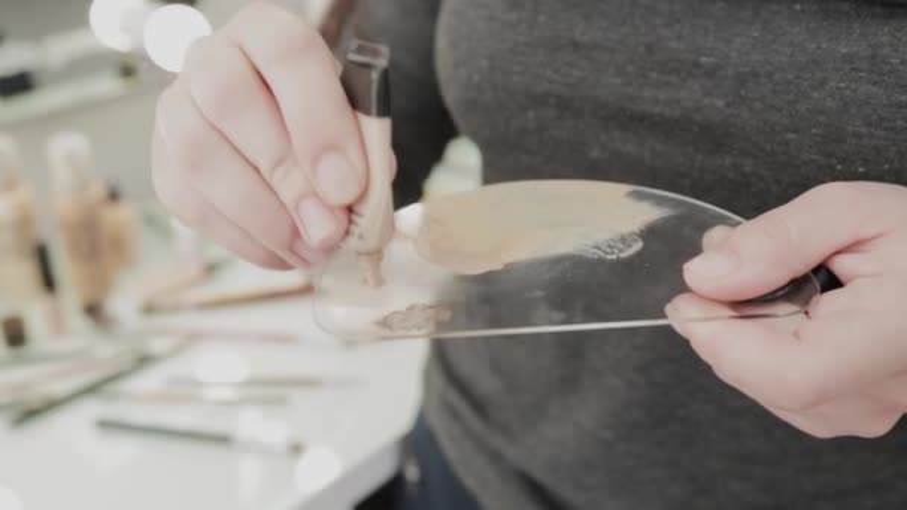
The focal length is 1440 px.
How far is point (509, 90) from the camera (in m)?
0.601
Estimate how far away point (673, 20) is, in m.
0.557
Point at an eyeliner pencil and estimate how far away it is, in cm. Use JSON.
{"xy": [199, 436], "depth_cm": 77.2}
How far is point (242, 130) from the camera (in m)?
0.490
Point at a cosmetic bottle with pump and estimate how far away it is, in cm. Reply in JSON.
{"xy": [79, 219], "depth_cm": 93.4}
